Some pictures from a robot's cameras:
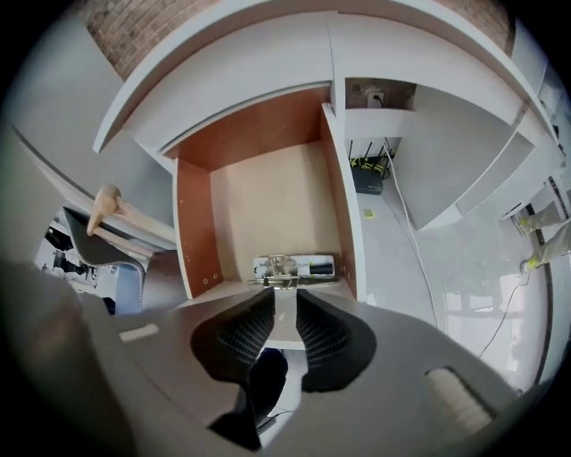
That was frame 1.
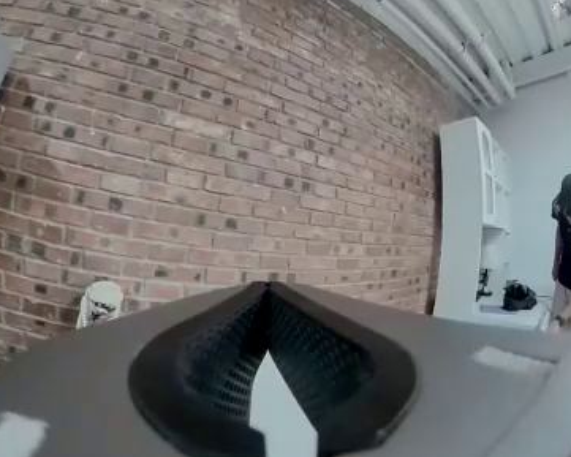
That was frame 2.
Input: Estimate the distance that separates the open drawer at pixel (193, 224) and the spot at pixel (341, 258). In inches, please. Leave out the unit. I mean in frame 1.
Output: 11.5
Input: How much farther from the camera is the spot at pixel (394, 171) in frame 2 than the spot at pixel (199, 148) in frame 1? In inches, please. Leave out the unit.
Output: 38.2
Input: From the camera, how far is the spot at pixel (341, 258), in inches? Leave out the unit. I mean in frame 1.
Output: 9.5
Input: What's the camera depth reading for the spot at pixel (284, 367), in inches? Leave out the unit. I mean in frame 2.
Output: 4.3
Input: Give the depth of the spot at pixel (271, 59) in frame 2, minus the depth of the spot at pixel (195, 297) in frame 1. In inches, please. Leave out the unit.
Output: 22.0
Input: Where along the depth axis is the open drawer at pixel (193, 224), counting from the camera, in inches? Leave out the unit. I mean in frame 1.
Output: 9.2
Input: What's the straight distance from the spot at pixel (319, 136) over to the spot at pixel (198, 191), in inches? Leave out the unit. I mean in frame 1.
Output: 10.5
